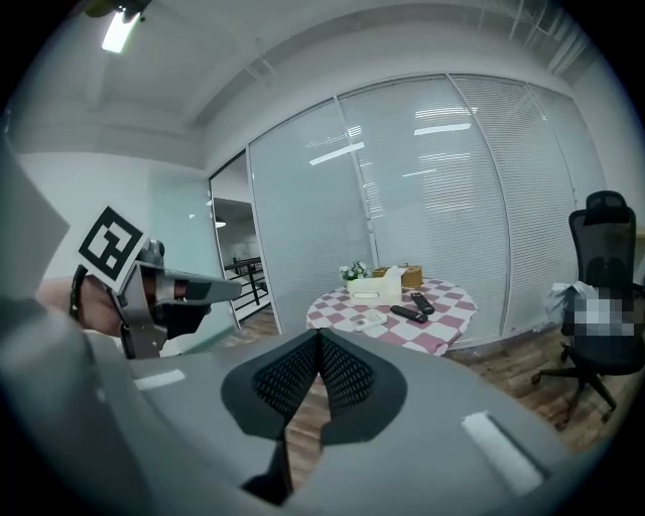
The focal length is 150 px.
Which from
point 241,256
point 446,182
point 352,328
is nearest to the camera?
point 352,328

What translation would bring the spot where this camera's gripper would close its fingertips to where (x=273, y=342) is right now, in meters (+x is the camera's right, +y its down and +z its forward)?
(-0.023, 0.000, -0.023)

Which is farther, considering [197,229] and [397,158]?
[197,229]

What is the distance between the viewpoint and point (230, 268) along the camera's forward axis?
241.5 centimetres

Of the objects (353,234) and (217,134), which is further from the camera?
(217,134)

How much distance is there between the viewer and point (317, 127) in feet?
3.709

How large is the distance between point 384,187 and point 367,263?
0.587 meters

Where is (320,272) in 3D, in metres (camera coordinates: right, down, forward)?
(-0.008, 0.143, 1.315)

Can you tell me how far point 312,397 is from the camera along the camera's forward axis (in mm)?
948

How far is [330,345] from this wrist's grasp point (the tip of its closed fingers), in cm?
2.3

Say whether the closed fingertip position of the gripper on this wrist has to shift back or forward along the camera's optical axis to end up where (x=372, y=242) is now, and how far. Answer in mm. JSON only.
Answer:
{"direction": "forward", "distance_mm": 993}

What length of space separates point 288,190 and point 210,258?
4.782 feet

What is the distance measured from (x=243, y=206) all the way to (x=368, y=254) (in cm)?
257.4

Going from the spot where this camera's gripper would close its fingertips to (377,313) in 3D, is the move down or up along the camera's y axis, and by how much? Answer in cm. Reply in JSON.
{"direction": "down", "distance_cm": 18.7}

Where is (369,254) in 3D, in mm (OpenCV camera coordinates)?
(365, -14, 1139)

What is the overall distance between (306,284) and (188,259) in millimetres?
1551

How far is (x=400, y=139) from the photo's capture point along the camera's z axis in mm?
910

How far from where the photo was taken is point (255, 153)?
141.4cm

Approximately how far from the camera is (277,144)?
130.0cm

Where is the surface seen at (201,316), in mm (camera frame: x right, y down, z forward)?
(-163, 82, 165)

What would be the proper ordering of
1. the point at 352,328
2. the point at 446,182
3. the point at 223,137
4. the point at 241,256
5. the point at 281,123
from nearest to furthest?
the point at 352,328
the point at 446,182
the point at 281,123
the point at 223,137
the point at 241,256

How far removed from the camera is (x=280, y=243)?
143.2 centimetres

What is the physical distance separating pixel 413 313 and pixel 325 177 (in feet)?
3.770

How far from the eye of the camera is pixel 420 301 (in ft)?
1.836

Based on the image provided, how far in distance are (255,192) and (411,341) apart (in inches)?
68.13

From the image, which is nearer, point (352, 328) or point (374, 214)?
point (352, 328)

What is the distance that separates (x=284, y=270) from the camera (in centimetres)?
145.7
